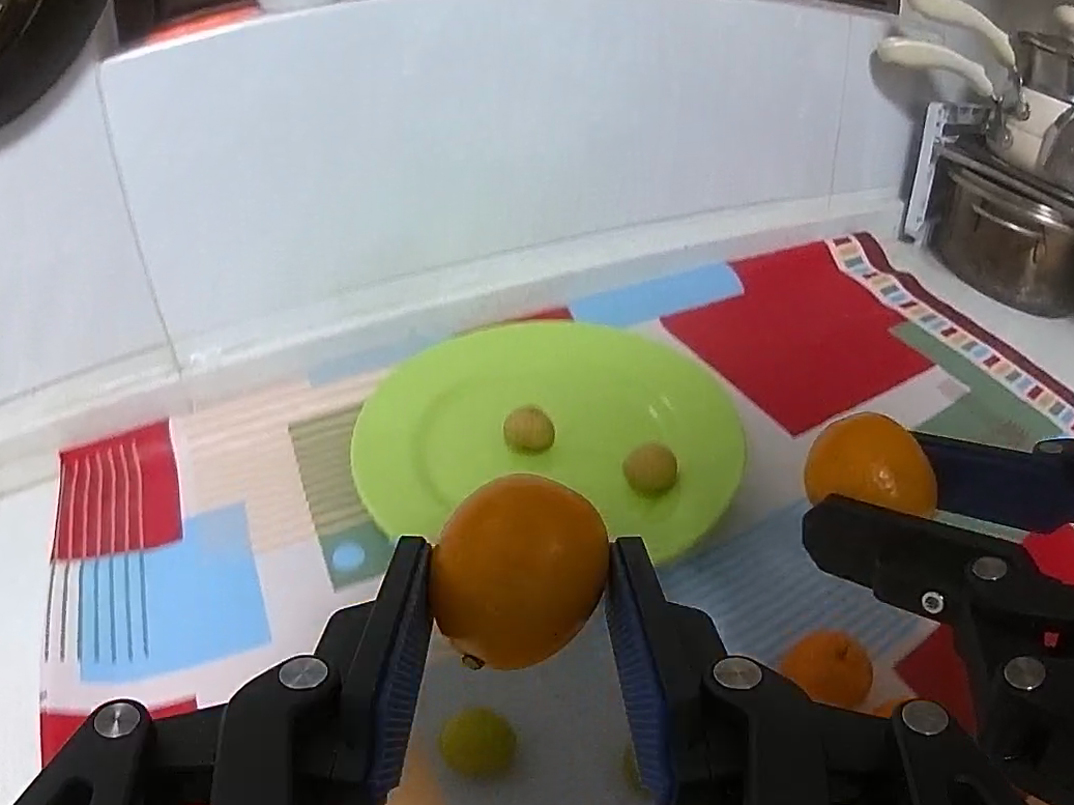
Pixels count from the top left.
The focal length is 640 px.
Q1. Depth from the camera, the green plate at column 615, row 393 as reference: is the orange at column 517, row 575 closer or farther?
A1. closer

Q2. If the orange at column 517, row 575 were picked up and set down at the steel pot at column 1006, row 242, which way would it have moved across the image: left or right?
A2. right

Q3. which direction does the green plate at column 615, row 393 need to be dragged to reach the steel pot at column 1006, row 242, right or left?
A3. right

